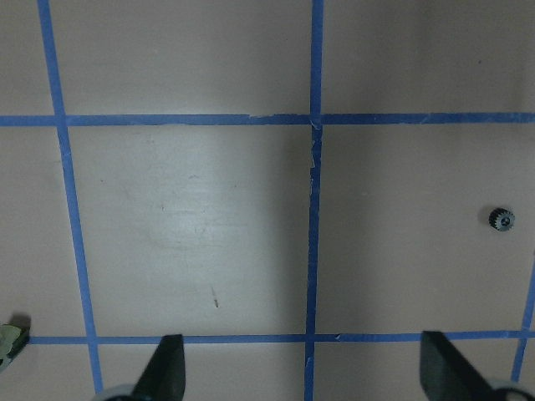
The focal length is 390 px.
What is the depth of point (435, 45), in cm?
35.1
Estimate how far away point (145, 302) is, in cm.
41.8
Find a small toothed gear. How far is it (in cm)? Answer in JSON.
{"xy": [500, 219], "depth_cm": 39.0}
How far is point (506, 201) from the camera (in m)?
0.393
